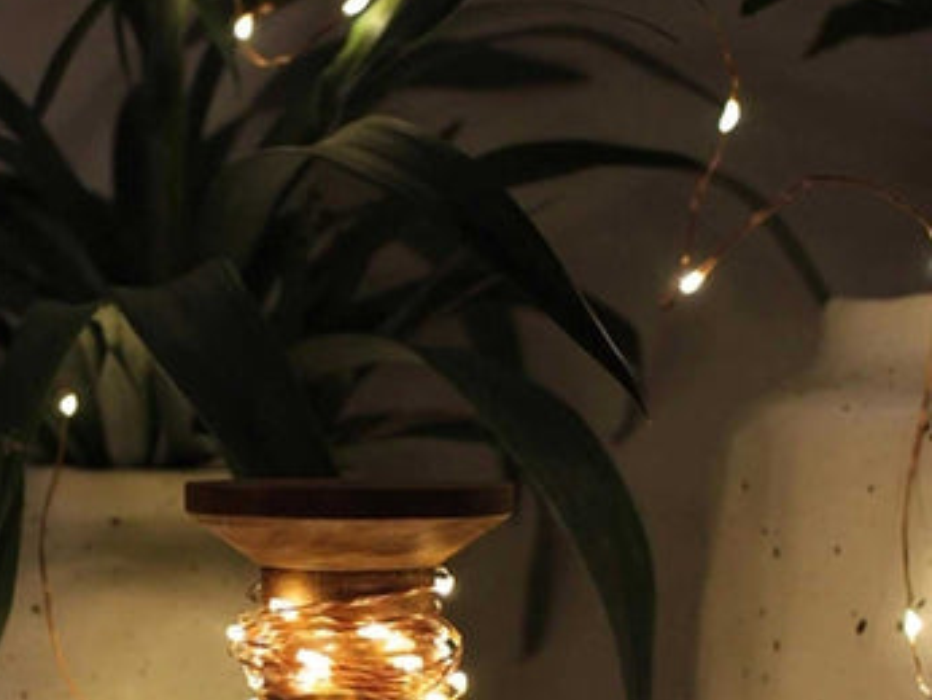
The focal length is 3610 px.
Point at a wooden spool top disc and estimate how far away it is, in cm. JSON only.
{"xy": [346, 520], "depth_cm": 75.0}
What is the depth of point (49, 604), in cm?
90.5
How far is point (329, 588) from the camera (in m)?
0.77
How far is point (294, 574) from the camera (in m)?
0.78
